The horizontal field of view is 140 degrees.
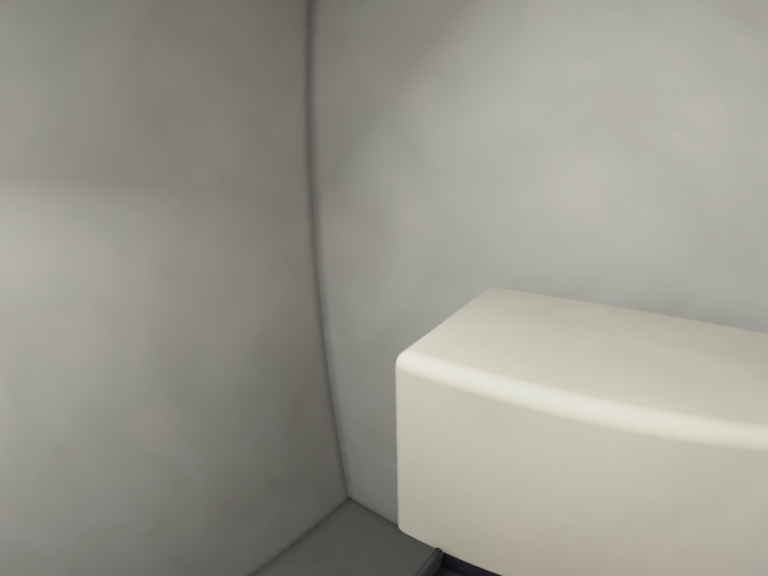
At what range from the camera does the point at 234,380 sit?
2.700 ft

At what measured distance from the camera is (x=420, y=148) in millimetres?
706

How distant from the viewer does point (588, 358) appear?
302 millimetres

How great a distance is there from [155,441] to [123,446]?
97 mm

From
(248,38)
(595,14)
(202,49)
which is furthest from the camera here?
(248,38)

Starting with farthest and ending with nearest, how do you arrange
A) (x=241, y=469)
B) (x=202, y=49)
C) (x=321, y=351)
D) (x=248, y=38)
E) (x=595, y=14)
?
(x=321, y=351)
(x=241, y=469)
(x=248, y=38)
(x=202, y=49)
(x=595, y=14)

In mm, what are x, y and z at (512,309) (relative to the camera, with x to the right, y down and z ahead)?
(203, 34, 466)

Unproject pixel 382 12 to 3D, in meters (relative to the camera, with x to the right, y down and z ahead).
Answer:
(-0.004, -0.770, 0.639)

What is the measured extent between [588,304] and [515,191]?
28.0 centimetres

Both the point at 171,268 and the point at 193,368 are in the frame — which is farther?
the point at 193,368

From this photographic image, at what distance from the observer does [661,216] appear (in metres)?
0.424

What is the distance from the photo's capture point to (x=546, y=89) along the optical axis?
492mm

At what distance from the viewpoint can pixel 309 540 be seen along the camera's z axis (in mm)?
1096

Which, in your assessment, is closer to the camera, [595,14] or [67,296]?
[595,14]

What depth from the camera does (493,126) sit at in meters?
0.587

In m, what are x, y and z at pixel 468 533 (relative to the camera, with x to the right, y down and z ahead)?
(0.125, 0.364, 0.353)

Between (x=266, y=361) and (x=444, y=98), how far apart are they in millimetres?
888

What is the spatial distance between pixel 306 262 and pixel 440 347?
72.6cm

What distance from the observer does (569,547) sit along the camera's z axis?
10.03 inches

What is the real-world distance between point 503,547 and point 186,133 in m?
1.039

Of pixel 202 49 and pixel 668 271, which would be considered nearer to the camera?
pixel 668 271

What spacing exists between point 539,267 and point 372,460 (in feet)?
3.263

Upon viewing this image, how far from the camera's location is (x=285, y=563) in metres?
0.957
